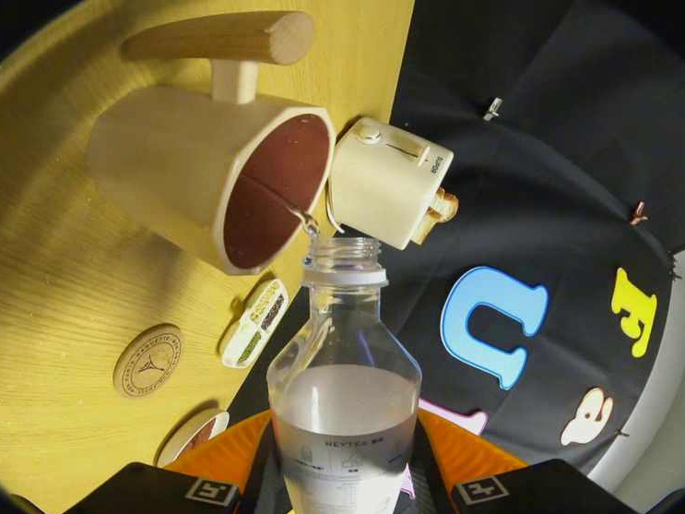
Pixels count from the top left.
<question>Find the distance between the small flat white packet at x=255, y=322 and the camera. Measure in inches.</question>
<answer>Approx. 15.8 in</answer>
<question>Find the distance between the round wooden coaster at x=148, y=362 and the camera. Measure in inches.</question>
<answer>Approx. 8.1 in</answer>
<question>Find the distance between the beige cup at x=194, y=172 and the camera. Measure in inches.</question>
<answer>Approx. 2.7 in</answer>
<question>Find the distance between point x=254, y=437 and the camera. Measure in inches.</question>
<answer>Approx. 3.9 in</answer>
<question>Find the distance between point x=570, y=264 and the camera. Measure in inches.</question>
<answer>Approx. 30.1 in</answer>
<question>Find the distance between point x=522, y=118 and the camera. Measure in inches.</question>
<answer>Approx. 32.6 in</answer>
